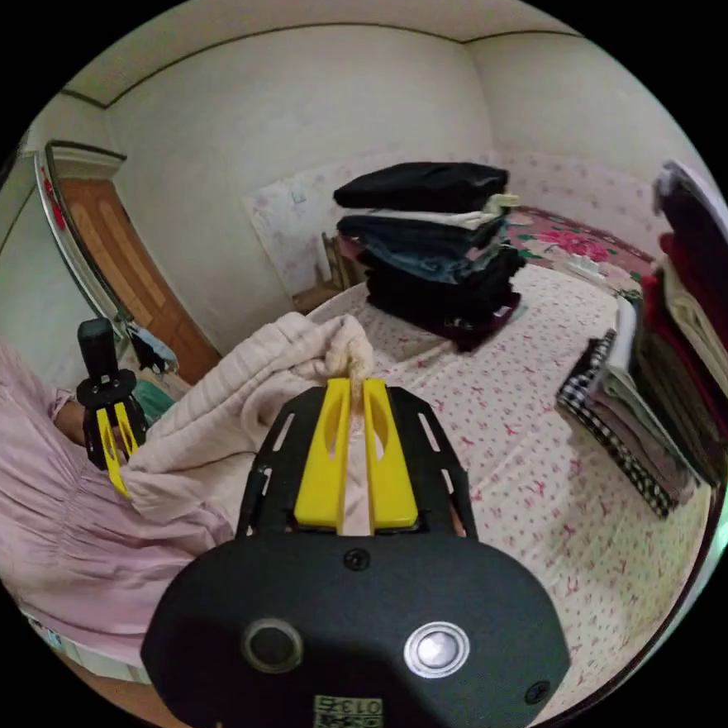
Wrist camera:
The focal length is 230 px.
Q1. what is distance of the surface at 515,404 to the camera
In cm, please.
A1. about 41.0 cm

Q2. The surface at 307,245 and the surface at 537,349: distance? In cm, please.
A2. about 192.1 cm

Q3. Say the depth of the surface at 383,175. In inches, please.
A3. about 20.0 in

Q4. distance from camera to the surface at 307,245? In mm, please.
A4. about 1853 mm

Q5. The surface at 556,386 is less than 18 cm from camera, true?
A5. no

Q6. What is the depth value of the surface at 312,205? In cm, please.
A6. about 166.9 cm

